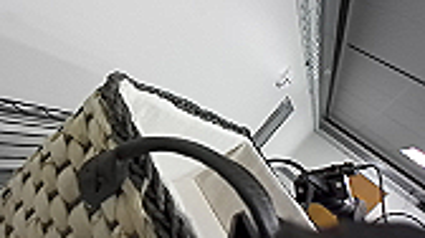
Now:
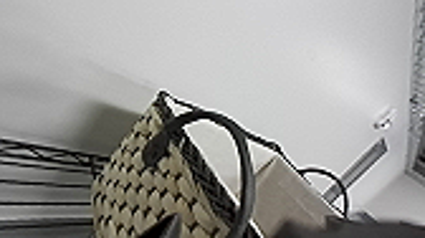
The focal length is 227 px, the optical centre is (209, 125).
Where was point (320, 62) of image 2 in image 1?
[211, 15]
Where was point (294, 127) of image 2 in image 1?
[198, 80]
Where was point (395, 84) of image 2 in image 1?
[289, 46]
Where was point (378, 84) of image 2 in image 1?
[273, 44]
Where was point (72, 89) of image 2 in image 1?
out of view
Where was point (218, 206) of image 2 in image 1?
moved
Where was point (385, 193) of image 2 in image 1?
[299, 149]
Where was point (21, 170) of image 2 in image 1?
out of view
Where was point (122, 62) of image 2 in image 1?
out of view
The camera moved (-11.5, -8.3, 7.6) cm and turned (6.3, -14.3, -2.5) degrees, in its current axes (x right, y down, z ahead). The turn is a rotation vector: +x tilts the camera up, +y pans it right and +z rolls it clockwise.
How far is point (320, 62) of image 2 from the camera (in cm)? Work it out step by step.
Same point in image 1: (211, 15)
Lens distortion: small
With the camera's turn undone = (211, 15) rotated by (-6.3, 14.3, 2.5) degrees = (272, 43)
Disparity in x = 272 - 320 = -48 px
Pixels from centre = 272 - 209 = 63 px
Depth = (focal length × move right - pixels from centre × move ahead) / disparity = (227 × (-11.5) - 63 × 7.6) / (-48) = (-2610.5 - 478.8) / (-48) = -3089.3 / (-48) = 64.4 cm
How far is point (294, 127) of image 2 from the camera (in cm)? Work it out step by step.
Same point in image 1: (198, 80)
Lens distortion: small
With the camera's turn undone = (198, 80) rotated by (-6.3, 14.3, 2.5) degrees = (257, 106)
Disparity in x = 257 - 294 = -37 px
Pixels from centre = 257 - 209 = 48 px
Depth = (focal length × move right - pixels from centre × move ahead) / disparity = (227 × (-11.5) - 48 × 7.6) / (-37) = (-2610.5 - 364.8) / (-37) = -2975.3 / (-37) = 80.4 cm
